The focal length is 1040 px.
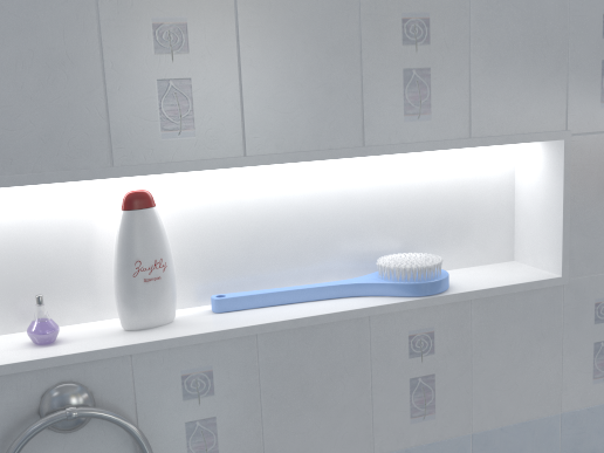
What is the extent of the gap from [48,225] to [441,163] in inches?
35.1

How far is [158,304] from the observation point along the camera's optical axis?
2.10 m

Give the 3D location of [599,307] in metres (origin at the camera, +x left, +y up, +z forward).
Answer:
(-0.71, -0.19, 2.43)

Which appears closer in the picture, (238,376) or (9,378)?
(9,378)

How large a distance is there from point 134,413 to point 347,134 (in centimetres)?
69

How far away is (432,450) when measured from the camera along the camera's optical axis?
7.57 ft

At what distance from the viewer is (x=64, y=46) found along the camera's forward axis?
1.88 metres

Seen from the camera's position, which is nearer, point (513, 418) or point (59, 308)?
point (59, 308)

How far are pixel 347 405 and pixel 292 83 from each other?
0.69 metres

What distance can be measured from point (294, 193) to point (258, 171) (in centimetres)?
10

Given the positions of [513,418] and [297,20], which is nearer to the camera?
[297,20]

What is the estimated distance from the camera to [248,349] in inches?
82.5

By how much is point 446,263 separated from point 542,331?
281 millimetres

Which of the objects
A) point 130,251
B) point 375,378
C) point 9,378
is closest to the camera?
point 9,378

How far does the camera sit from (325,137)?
2.09m

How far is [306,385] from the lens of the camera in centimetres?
216

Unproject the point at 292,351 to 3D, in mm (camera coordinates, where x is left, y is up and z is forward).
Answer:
(20, -258, 2134)

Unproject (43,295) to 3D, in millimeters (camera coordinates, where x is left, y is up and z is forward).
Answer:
(511, -140, 2121)

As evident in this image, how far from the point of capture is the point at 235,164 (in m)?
2.02

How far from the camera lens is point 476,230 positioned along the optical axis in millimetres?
2487

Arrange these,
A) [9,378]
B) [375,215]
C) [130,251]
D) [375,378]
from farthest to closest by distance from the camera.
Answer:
[375,215]
[375,378]
[130,251]
[9,378]

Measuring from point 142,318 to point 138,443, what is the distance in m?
0.25

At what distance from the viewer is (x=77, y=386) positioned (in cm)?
197
